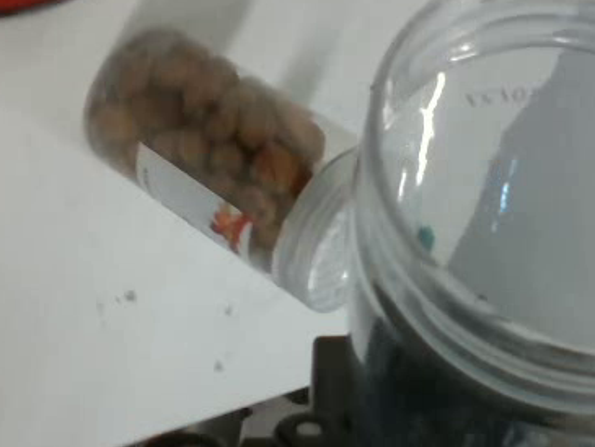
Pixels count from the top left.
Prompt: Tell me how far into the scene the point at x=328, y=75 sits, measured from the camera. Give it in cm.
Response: About 52.9 cm.

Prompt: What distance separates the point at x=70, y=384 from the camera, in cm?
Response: About 49.1 cm.

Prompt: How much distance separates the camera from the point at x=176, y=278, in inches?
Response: About 20.3 in.

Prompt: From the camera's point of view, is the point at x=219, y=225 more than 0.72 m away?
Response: No.

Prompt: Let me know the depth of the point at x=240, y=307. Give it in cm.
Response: About 59.1 cm.

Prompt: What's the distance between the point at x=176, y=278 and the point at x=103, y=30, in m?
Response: About 0.167 m.

